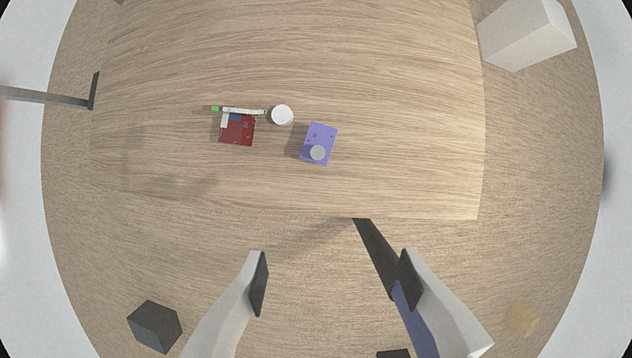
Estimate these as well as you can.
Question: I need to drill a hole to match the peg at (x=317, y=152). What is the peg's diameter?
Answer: About 0.029 metres.

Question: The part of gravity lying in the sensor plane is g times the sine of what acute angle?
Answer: About 6 degrees.

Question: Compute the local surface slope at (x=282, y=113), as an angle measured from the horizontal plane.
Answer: About 0 degrees.

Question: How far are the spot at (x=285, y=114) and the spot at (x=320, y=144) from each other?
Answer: About 0.112 metres.

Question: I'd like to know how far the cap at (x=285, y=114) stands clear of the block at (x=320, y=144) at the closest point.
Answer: About 0.049 metres.

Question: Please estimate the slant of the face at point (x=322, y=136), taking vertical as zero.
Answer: About 90 degrees.

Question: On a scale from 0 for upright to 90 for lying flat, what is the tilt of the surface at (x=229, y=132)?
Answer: About 90 degrees.

